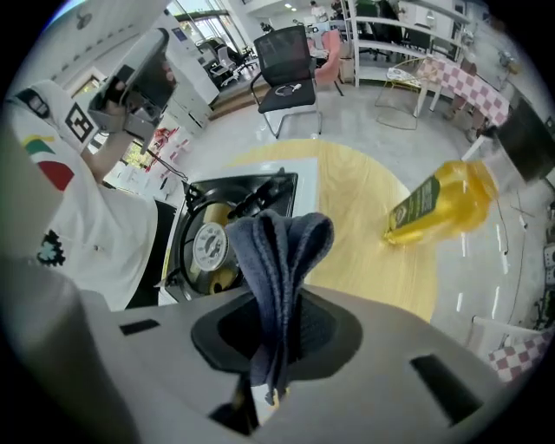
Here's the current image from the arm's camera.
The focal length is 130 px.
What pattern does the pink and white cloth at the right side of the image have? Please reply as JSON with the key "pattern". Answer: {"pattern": "checkered"}
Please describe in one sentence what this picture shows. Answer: A fisheye view from a gripper shows a dark cloth held above a round wooden table with a portable stove and a bottle of yellow liquid, in a room with chairs and shelves in the background.
Who's closer to the camera, the surface at (222, 153) or the burner seen at (209, 246)? Answer: burner seen at (209, 246)
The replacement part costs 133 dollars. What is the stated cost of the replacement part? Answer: The replacement part costs 133 dollars.
